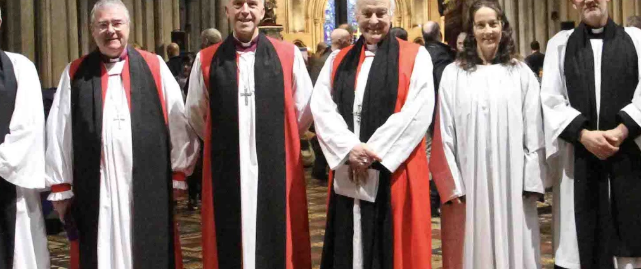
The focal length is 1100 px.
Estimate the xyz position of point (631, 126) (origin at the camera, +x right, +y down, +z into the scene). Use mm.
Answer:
(1438, -36, 5141)

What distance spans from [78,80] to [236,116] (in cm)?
76

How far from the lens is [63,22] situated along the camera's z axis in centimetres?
1396

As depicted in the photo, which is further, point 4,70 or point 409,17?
point 409,17

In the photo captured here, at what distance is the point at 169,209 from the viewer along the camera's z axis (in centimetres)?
518

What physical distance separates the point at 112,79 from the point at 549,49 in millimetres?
2126

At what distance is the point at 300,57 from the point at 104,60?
92 centimetres

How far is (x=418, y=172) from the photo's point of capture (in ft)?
16.5

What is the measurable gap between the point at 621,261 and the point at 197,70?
2189 mm

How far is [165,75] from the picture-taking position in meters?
5.28

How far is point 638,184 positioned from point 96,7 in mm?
2653

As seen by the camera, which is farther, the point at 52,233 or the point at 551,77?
the point at 52,233

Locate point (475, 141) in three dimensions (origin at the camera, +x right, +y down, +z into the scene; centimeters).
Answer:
(71, 3, 505)

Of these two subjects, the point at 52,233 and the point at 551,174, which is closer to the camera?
the point at 551,174

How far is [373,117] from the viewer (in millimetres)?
5034

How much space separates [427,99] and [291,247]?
3.03ft

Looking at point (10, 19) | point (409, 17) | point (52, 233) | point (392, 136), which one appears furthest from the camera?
point (409, 17)

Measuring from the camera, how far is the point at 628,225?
5180 millimetres

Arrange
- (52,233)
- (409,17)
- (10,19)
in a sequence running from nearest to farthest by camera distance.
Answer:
(52,233) → (10,19) → (409,17)

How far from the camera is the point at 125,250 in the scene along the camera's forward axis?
503cm

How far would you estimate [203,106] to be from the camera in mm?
5189

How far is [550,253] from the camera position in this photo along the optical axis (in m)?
8.42

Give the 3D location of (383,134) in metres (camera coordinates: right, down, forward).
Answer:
(0.28, 0.00, 4.94)
